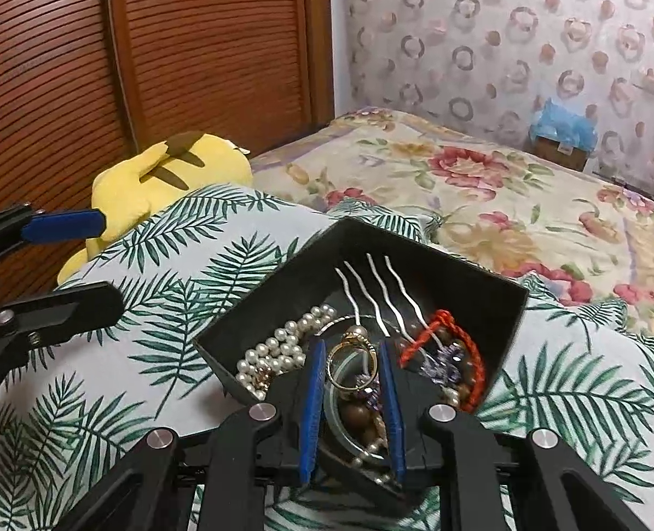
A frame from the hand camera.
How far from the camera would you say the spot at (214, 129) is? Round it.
94 cm
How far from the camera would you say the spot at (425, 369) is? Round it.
16 cm
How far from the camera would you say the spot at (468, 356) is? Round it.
16 cm
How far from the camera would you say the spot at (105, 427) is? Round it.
17 cm
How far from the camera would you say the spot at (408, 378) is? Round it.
9 cm
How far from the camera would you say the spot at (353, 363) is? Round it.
18 cm
